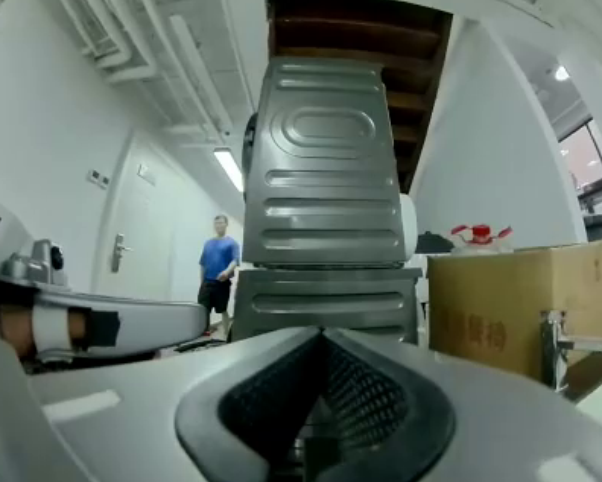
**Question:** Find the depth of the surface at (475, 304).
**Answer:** ~57.0 centimeters

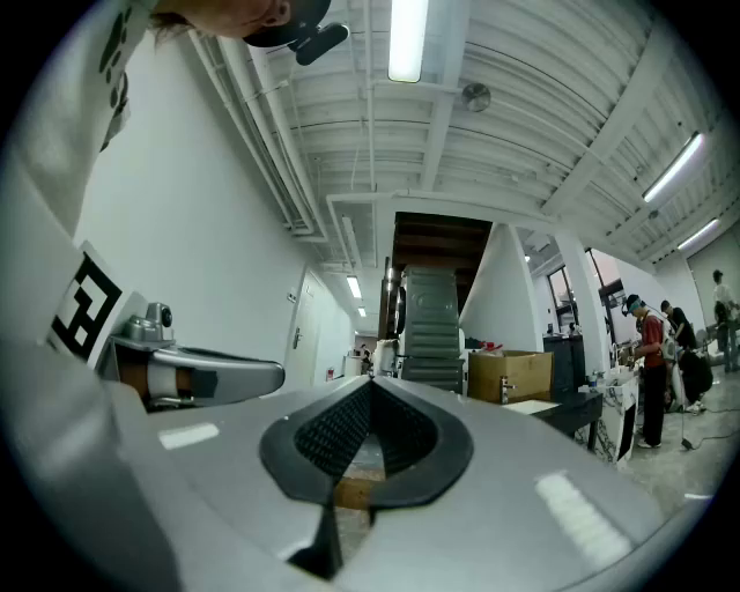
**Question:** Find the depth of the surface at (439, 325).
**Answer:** ~137.6 centimeters

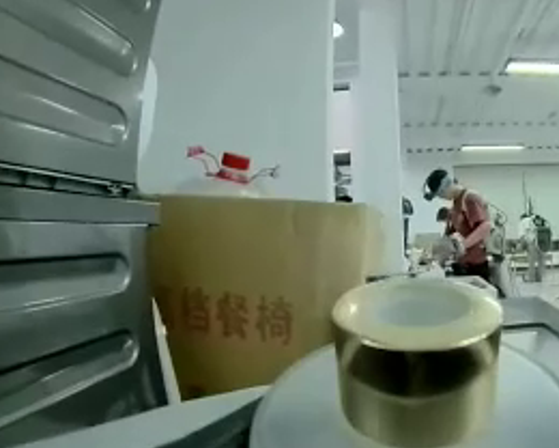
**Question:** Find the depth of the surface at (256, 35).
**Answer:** ~125.8 centimeters

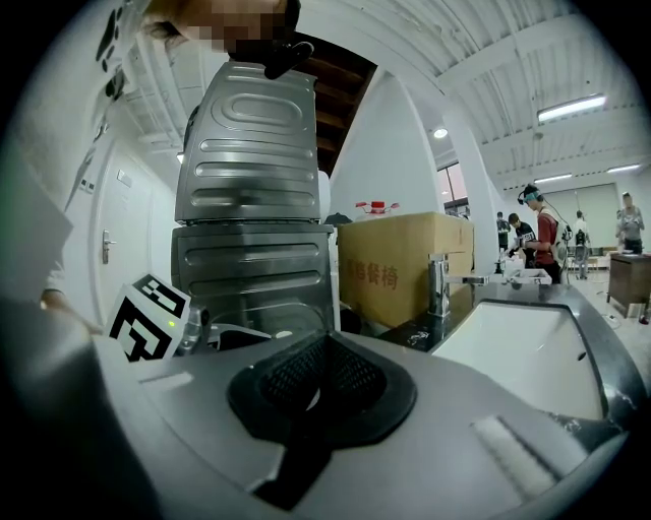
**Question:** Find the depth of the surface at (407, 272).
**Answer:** ~48.3 centimeters

